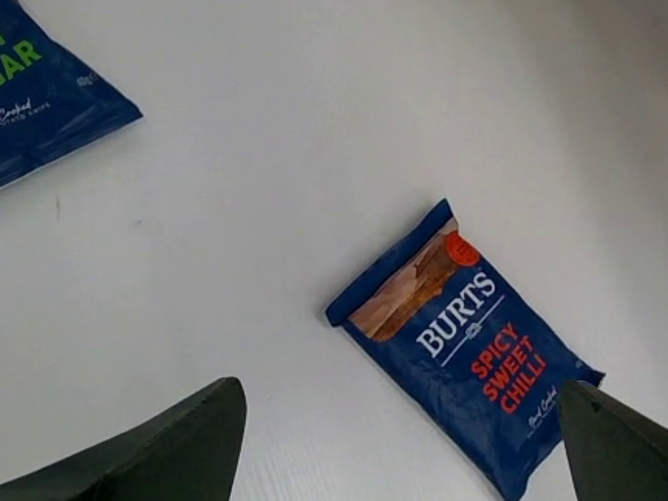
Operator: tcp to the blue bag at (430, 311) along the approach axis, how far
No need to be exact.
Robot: 0.20 m.
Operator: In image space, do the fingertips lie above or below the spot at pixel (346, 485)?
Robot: Above.
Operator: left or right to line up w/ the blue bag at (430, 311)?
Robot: Right.
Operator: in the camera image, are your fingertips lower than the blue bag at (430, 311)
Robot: Yes.
